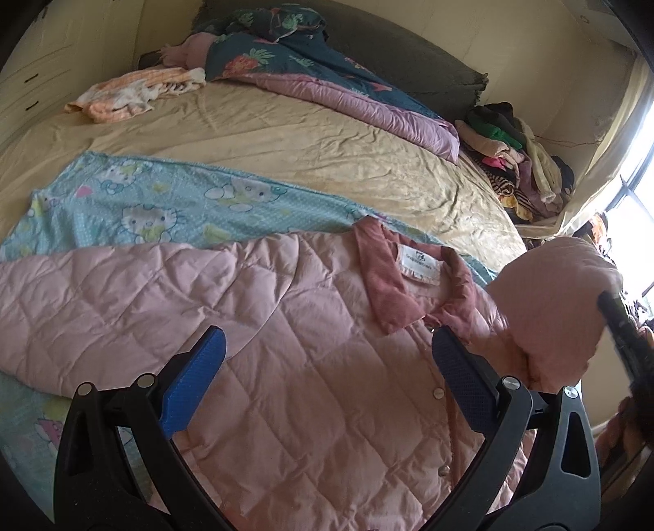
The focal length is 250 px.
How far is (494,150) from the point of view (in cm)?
118.7

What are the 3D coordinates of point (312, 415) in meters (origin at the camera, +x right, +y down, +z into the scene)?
(-0.013, 0.138, 0.193)

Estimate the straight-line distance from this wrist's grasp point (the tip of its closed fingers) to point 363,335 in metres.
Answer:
0.157

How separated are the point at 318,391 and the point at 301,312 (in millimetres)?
84

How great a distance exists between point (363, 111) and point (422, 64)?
98.7 cm

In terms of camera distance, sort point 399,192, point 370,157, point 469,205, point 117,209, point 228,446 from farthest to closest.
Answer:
point 469,205, point 370,157, point 399,192, point 117,209, point 228,446

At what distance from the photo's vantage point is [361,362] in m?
0.249

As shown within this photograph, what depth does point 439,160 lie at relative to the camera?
3.193ft

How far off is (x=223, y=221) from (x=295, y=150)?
0.311 m

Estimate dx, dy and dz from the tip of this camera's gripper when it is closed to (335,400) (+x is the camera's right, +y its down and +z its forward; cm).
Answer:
(0.8, 9.7, 8.1)

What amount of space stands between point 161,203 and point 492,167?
167.7cm

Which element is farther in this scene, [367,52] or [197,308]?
[367,52]

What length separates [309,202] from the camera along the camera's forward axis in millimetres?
408

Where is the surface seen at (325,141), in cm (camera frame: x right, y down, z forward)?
(-0.5, -33.2, 64.8)

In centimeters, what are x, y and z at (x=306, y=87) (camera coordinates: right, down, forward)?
(-7.9, -66.9, 80.7)

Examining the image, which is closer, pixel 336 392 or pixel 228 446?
pixel 228 446

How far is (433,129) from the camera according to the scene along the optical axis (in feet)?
3.151

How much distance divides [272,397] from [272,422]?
0.076 feet

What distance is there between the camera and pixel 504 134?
1188 mm

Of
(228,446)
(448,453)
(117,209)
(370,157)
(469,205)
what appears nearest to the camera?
(228,446)

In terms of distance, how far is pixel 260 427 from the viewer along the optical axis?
6.60 inches

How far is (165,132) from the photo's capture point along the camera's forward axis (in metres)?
0.443

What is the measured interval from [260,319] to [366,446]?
0.162 meters

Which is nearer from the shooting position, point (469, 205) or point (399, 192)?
point (399, 192)

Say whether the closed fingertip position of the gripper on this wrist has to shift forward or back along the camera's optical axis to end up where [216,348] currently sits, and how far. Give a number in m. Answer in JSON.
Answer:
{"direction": "back", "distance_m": 0.029}

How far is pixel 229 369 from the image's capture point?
0.188m

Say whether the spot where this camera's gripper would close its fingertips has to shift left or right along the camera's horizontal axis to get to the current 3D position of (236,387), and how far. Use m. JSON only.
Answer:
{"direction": "left", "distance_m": 0.075}
